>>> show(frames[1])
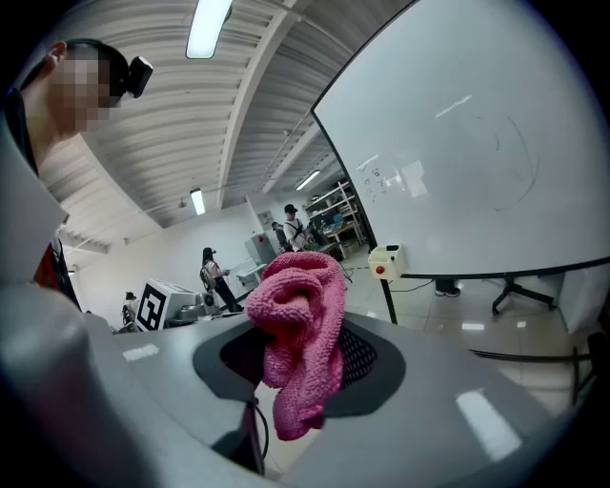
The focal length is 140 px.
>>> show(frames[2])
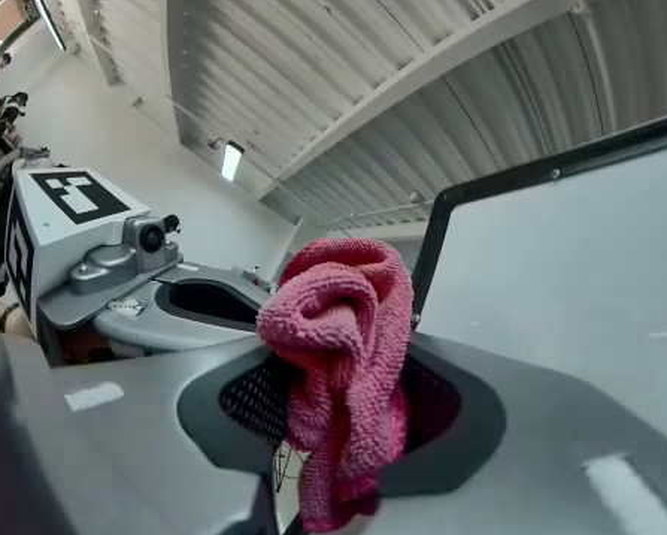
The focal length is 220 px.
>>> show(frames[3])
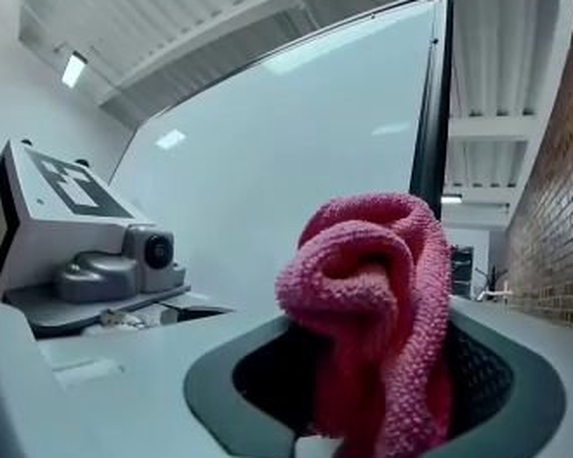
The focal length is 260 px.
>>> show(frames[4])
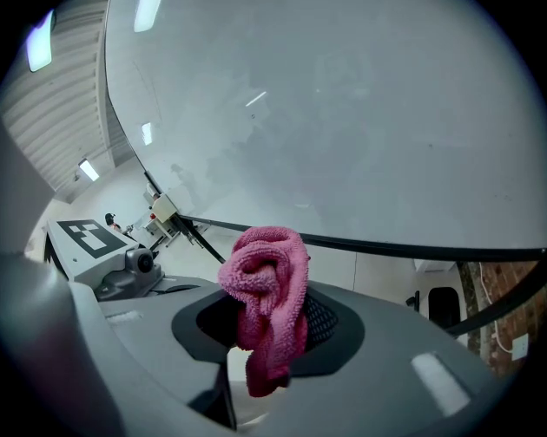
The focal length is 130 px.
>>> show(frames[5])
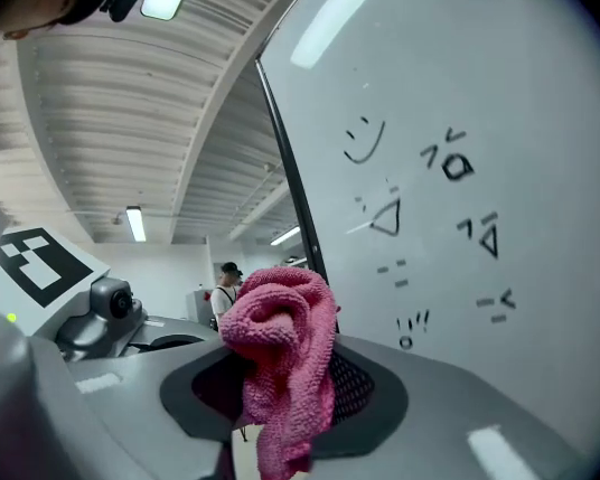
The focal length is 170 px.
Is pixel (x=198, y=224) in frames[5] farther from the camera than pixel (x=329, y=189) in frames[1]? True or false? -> False
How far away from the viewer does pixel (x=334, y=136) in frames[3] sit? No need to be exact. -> About 0.2 metres
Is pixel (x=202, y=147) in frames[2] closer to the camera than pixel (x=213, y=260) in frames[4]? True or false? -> False
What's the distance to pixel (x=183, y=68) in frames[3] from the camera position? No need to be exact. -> About 2.4 metres
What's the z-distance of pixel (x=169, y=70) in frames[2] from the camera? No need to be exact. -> About 1.4 metres
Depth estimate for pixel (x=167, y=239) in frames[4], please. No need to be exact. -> About 3.0 metres
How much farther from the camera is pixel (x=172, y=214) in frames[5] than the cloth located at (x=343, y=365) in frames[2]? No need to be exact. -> 2.2 metres
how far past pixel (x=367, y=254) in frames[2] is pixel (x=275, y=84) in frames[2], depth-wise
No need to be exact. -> About 1.3 metres
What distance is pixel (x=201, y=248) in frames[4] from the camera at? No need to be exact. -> About 1.9 metres
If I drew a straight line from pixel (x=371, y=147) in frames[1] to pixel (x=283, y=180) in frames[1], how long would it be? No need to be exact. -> About 4.0 metres
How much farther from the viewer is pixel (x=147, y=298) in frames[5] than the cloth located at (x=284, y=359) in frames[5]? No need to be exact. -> About 2.3 metres
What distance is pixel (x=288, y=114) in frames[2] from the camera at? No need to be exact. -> About 1.7 metres
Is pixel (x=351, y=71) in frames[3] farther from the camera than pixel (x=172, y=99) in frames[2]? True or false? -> False
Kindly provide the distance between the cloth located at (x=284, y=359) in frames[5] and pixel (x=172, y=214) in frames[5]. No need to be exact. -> About 3.0 metres
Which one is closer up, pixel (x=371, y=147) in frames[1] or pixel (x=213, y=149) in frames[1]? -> Pixel (x=371, y=147) in frames[1]
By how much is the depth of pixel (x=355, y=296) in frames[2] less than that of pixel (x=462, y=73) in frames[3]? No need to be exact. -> 1.2 metres
